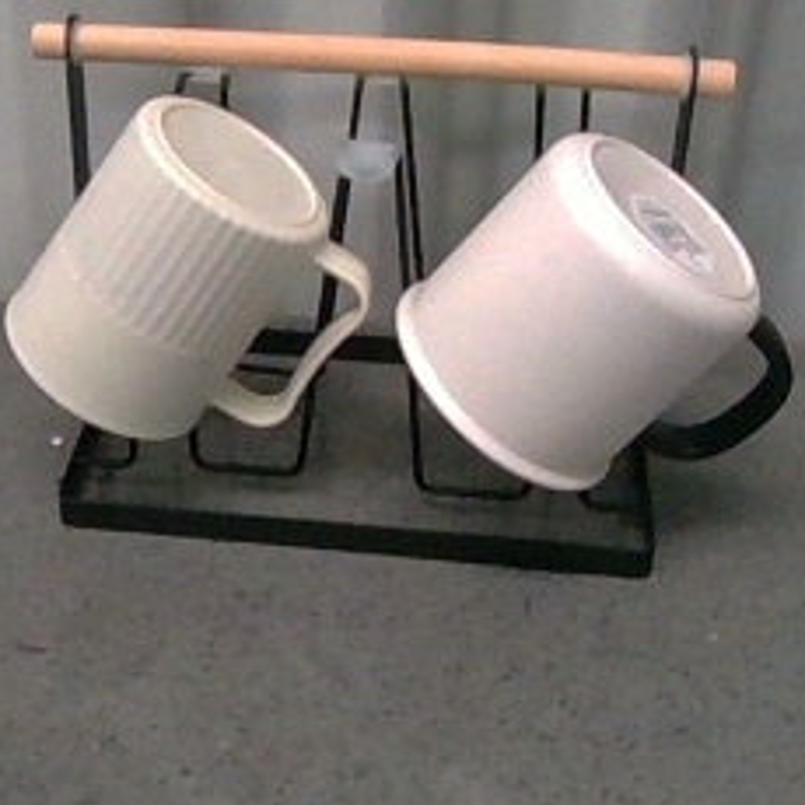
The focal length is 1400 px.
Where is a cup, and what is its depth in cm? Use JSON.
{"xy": [194, 229], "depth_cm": 44.7}
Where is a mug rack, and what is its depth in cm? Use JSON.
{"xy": [365, 470], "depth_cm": 56.6}
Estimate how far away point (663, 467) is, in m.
0.575
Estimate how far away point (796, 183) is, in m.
0.653
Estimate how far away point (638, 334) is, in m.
0.431
